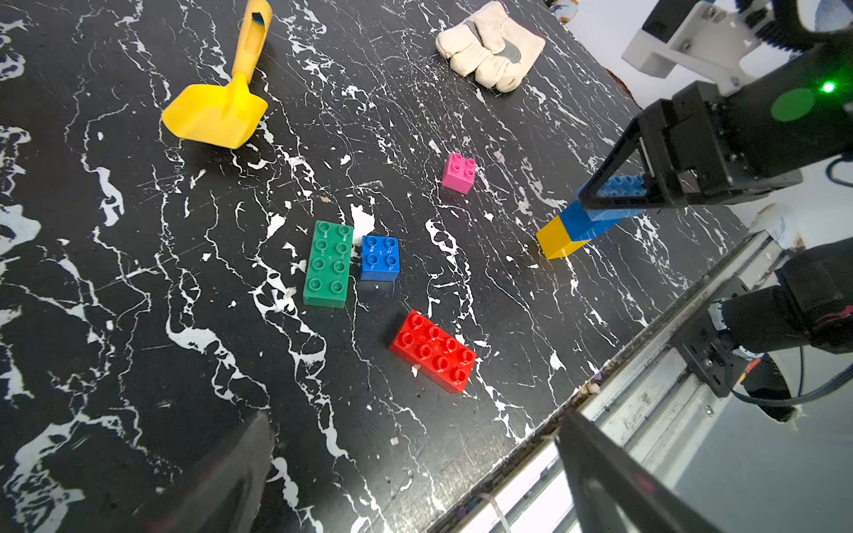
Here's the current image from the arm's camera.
(1) Suppose the green brick located at (327, 278) gets towed away from the small pink brick located at (460, 167). Which side of the green brick located at (327, 278) is at the back, left or right?
A) left B) right
Solution: B) right
(2) If the aim is to nudge the small pink brick located at (460, 167) so it ends up nearer the green brick located at (327, 278), should the gripper contact the small pink brick located at (460, 167) on its left or right side from the camera's perspective?
A) left B) right
Solution: B) right
